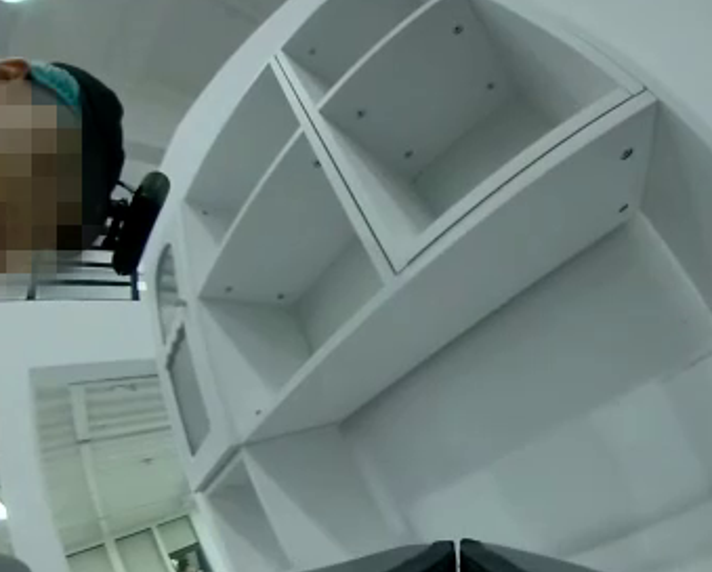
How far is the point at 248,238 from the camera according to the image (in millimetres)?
631

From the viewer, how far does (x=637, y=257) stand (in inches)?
14.10

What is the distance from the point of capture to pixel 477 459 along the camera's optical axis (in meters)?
0.470

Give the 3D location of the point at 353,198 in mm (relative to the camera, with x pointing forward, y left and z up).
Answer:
(397, 5, 103)

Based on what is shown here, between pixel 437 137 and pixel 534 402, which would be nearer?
pixel 534 402

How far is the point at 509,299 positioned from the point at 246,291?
21.56 inches

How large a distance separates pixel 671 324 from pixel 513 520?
42.3 centimetres

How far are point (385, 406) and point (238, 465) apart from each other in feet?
1.014

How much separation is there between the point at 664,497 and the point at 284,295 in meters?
0.867

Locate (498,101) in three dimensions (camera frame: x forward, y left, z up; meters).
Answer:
(0.544, -0.234, 0.355)

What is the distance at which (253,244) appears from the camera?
64.8 centimetres

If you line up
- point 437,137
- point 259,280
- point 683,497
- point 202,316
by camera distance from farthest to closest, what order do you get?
point 259,280 → point 202,316 → point 437,137 → point 683,497

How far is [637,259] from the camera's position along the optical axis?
0.357m

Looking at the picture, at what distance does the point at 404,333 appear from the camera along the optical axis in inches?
16.62

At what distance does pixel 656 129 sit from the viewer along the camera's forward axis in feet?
0.699

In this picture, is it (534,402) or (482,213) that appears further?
(534,402)

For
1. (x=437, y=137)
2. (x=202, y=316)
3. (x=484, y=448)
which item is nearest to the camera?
(x=484, y=448)

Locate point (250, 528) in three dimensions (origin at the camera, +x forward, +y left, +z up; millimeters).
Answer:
(620, 285, -529)

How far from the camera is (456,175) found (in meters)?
0.587

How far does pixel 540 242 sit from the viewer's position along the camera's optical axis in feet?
1.150

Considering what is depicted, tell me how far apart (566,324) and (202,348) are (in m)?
0.647

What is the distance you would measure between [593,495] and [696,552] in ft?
0.619

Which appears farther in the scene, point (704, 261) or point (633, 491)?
point (633, 491)
